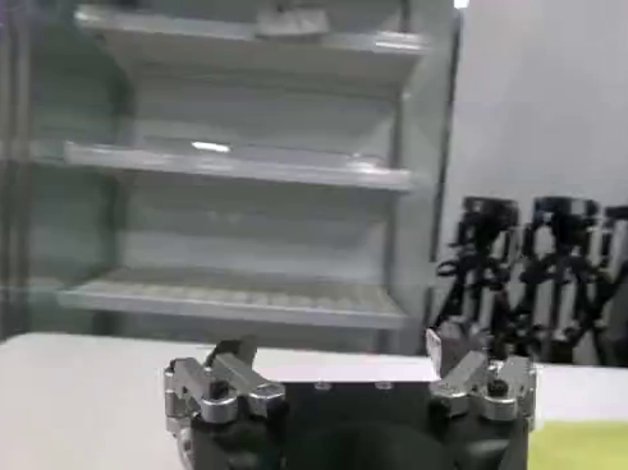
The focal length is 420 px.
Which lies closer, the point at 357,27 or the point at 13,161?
the point at 13,161

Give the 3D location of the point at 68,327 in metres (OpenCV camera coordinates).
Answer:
(-0.688, 0.260, 1.181)

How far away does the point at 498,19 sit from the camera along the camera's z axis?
1.634 metres

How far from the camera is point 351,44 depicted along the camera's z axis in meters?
1.113

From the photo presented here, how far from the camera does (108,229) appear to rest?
4.577 ft

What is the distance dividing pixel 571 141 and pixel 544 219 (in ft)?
1.967

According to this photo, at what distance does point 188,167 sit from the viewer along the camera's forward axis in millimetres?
1070

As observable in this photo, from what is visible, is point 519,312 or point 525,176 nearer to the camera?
point 519,312

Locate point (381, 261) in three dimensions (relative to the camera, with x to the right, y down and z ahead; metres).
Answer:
(0.238, 0.092, 1.475)

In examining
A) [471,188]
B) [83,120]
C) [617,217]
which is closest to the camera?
[83,120]

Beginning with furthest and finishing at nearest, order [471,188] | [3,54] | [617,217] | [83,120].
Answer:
[471,188] → [617,217] → [83,120] → [3,54]

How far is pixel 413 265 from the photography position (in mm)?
1121

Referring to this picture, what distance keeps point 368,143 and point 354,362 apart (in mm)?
1032

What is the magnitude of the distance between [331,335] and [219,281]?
43.9 centimetres

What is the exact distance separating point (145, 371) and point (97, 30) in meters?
0.975

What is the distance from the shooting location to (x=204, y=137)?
1462mm

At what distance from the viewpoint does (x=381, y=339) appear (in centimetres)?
149.1

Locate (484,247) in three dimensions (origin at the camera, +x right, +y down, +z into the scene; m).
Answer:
(0.504, 0.036, 1.241)

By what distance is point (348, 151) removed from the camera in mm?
1507

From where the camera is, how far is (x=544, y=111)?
5.518 ft

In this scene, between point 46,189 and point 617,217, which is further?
point 617,217

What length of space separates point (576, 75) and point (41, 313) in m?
2.026

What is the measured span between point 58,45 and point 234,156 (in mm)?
580
